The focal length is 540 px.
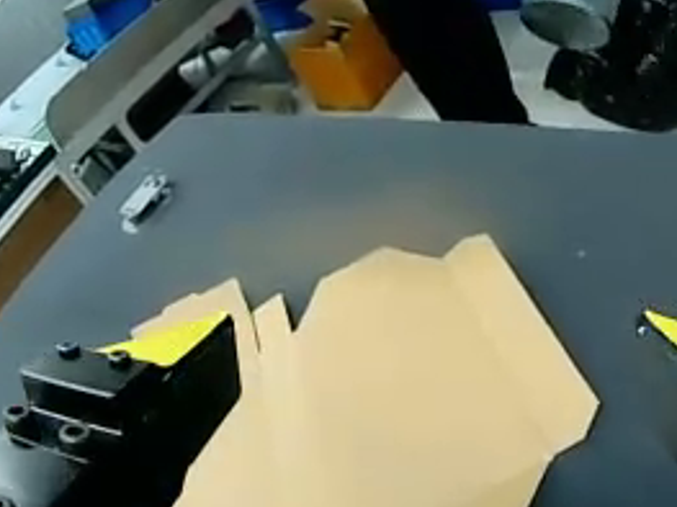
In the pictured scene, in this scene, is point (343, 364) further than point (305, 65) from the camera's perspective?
No

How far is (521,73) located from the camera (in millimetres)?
1835

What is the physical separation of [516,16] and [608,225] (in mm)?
2077

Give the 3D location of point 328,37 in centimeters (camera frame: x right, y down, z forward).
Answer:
(-6.2, -90.4, 216.9)

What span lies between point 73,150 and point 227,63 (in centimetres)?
110.2

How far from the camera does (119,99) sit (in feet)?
6.336

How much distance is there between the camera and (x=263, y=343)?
0.466 meters

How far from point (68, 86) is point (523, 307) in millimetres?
1774

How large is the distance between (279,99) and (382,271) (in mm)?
2250

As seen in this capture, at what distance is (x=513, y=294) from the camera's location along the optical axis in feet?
1.196

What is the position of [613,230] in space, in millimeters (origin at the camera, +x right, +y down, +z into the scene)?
(201, -11, 363)

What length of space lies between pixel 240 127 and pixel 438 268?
1.502ft

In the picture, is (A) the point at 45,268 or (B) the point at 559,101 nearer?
(A) the point at 45,268

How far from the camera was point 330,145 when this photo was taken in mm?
622

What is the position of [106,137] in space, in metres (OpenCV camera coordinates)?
(-1.134, -0.496, 2.416)

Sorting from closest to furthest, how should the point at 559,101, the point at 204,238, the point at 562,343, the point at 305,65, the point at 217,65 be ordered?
the point at 562,343, the point at 204,238, the point at 559,101, the point at 305,65, the point at 217,65

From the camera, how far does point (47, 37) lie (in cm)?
265.1

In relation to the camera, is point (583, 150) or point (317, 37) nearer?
point (583, 150)

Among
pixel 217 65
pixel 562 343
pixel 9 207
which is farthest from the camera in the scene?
pixel 217 65

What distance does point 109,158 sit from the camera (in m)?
2.611

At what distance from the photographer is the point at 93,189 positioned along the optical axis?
2556mm

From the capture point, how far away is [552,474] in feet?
0.930

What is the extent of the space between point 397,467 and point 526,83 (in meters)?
1.743
